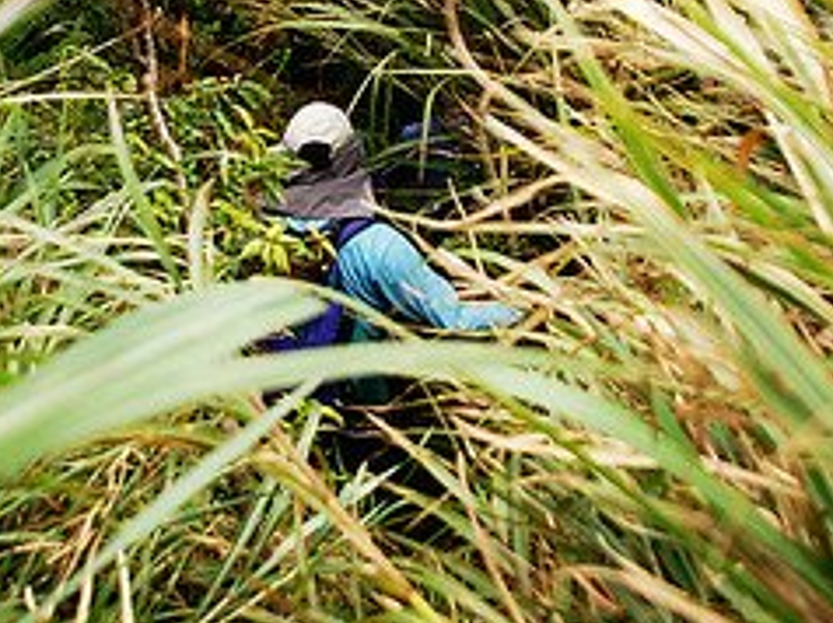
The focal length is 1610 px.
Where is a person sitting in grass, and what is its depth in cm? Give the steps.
Location: (369, 292)
Edges: (323, 103), (411, 484)
Size in pixels = √((411 - 323)² + (484 - 103)²) = 391 px
Actual size ≈ 94.8 cm
Distance = focal length · actual size / size in pixels = 1610 · 94.8 / 391 = 390.4 cm
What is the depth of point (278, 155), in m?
4.121
